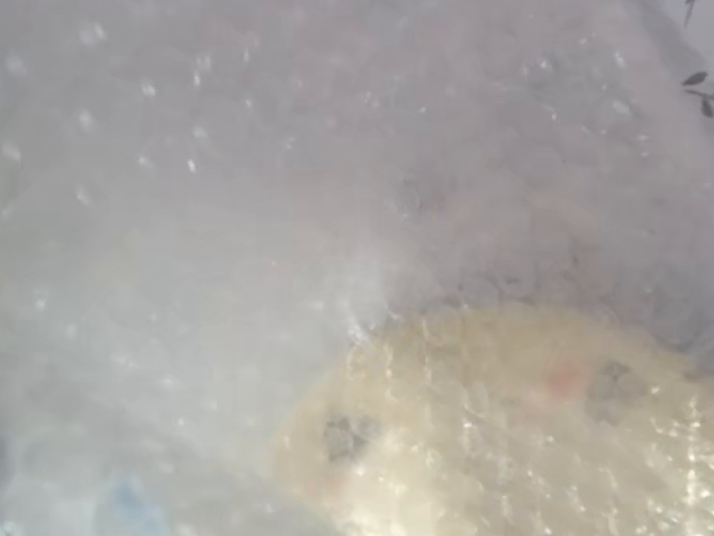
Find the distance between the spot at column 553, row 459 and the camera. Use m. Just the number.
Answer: 0.175
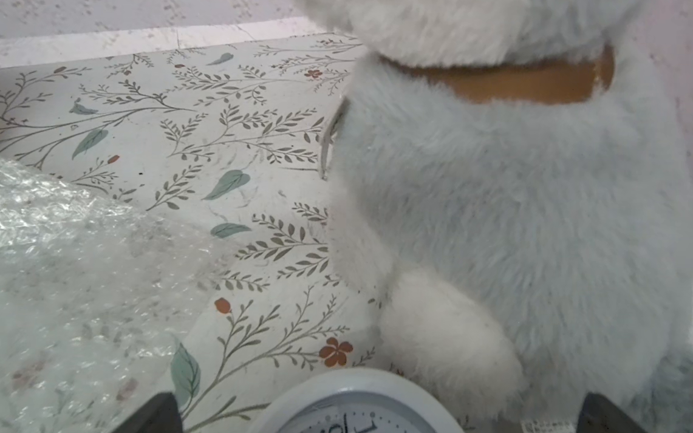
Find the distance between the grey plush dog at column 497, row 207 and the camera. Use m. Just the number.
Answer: 0.117
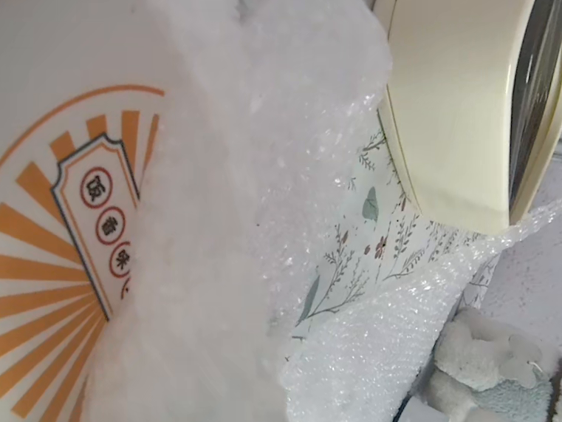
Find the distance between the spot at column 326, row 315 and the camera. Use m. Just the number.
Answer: 0.287
